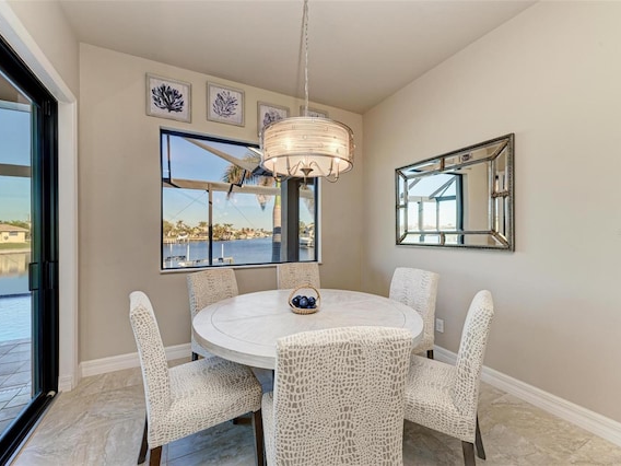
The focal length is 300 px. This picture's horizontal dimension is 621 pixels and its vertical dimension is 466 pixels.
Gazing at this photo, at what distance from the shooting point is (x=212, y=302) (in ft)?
7.70

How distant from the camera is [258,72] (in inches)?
116

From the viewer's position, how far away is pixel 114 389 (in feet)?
7.46

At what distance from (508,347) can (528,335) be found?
0.19m

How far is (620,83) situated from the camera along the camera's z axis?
5.78 ft

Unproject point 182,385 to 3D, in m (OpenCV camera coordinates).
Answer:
(-0.63, 0.75, 1.48)

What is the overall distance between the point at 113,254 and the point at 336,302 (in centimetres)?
196

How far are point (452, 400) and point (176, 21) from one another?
3.01m

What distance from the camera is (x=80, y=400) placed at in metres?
2.12

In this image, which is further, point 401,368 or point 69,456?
point 69,456

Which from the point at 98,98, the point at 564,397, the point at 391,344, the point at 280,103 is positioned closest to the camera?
the point at 391,344

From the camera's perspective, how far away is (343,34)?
7.90ft

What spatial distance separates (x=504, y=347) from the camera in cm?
235

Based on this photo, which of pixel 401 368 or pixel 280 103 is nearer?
pixel 401 368

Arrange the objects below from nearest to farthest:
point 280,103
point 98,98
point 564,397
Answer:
point 564,397
point 98,98
point 280,103

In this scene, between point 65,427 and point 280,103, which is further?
point 280,103

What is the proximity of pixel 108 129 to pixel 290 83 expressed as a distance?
1765 mm

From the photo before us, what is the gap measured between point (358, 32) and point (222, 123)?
1.52 m

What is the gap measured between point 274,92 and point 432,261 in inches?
96.6

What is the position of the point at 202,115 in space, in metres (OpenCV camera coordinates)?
(-1.07, -1.16, 2.97)

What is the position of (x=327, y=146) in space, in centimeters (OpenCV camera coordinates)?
(10, -50, 175)

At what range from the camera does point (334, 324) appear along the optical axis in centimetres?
165

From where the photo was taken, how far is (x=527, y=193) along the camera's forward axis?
220cm
